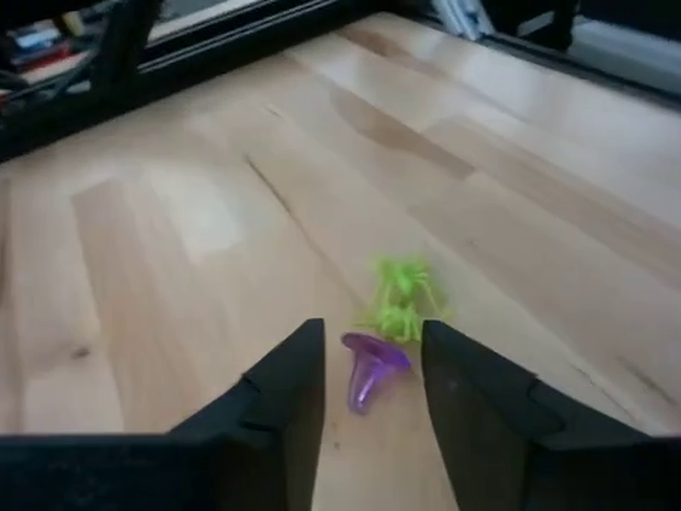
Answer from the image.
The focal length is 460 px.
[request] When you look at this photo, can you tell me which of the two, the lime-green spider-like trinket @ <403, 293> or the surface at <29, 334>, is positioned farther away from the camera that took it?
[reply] The surface at <29, 334>
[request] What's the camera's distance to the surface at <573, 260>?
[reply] Around 16.9 centimeters
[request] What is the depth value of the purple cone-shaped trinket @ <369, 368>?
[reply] Around 14.8 centimeters
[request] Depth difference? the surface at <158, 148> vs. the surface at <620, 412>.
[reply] Around 15.3 centimeters
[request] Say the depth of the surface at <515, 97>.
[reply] Around 25.6 centimeters
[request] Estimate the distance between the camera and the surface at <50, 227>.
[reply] Around 23.9 centimeters
